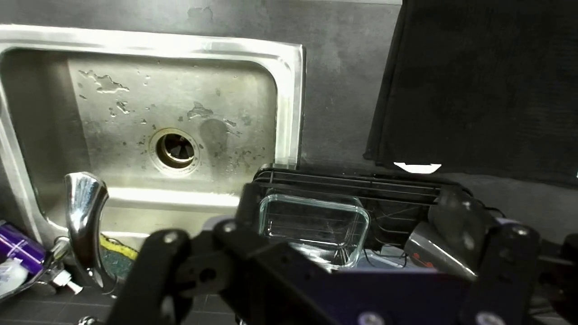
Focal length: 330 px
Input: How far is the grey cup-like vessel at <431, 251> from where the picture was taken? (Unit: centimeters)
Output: Around 51.8 cm
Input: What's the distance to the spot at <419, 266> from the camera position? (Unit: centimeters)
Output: Around 54.2 cm
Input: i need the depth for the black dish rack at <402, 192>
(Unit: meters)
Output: Around 0.560 m
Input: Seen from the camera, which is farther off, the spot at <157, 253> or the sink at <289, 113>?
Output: The sink at <289, 113>
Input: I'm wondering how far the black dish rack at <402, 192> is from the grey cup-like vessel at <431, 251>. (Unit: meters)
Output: Around 0.103 m
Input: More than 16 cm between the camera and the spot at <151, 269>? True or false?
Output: False
